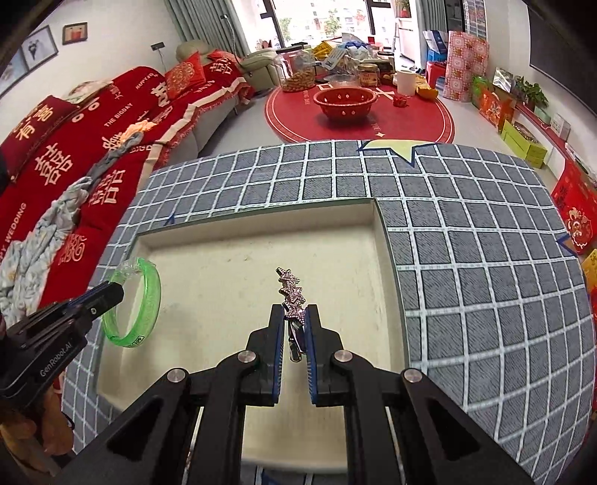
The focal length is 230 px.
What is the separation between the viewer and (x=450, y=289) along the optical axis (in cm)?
16.6

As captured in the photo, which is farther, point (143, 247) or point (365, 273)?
point (143, 247)

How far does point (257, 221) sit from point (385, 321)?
0.490 feet

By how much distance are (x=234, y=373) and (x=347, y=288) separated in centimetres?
14.0

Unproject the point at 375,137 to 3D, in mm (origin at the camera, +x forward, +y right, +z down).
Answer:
(496, 209, -294)

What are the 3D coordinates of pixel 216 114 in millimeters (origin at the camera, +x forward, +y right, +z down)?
(1384, -555, -1026)

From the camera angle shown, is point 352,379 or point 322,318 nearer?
point 352,379

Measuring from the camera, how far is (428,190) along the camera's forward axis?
228 millimetres

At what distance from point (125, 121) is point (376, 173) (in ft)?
5.83

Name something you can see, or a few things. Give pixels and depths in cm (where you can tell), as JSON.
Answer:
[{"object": "silver star hair clip", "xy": [291, 288], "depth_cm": 13.4}, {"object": "red round mat", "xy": [398, 121], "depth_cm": 52.5}, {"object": "bangle", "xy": [148, 299]}, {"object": "grey grid-patterned cloth", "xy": [485, 282], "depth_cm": 15.7}]

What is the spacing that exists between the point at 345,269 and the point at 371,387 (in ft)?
0.48

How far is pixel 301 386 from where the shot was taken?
6.03 inches

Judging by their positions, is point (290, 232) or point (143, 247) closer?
point (290, 232)

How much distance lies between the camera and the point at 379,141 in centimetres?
29.6

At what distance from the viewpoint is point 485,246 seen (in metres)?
0.17

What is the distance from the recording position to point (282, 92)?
83.3 centimetres

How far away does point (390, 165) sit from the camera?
0.861ft

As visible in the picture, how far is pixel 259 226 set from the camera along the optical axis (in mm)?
228
